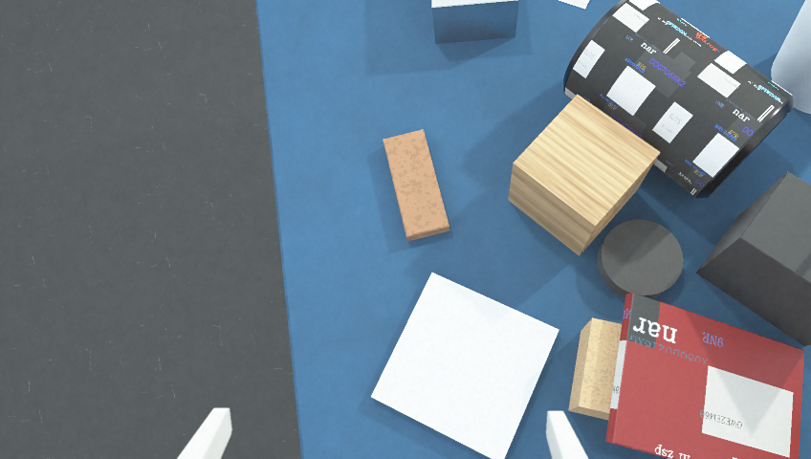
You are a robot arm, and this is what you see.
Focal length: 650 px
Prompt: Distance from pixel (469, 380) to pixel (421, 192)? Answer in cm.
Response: ~12 cm.

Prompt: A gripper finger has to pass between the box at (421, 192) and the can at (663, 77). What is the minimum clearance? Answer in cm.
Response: ~9 cm.

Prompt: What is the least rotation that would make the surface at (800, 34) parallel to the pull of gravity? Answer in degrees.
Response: ~7 deg.

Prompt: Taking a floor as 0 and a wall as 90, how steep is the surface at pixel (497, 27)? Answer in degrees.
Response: ~90 deg.

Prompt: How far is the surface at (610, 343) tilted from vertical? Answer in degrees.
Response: ~90 deg.

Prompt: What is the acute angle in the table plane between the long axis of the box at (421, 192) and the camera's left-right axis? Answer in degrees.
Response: ~77 deg.

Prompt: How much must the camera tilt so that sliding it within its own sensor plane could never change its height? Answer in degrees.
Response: ~20 deg.

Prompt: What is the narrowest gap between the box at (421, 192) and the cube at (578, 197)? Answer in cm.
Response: ~4 cm.

